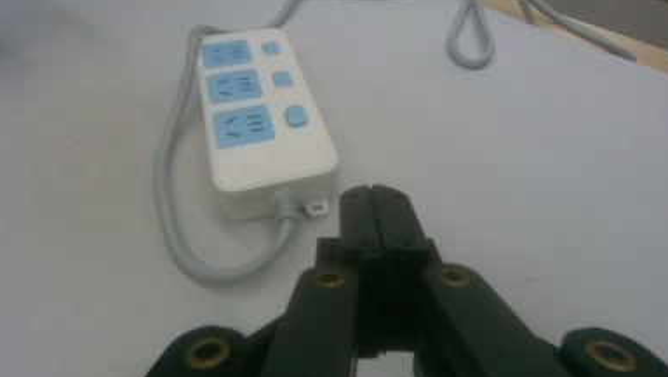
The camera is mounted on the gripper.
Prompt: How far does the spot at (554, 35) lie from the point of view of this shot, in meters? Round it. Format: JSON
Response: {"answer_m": 0.37}

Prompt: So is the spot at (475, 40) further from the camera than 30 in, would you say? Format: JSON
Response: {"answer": false}

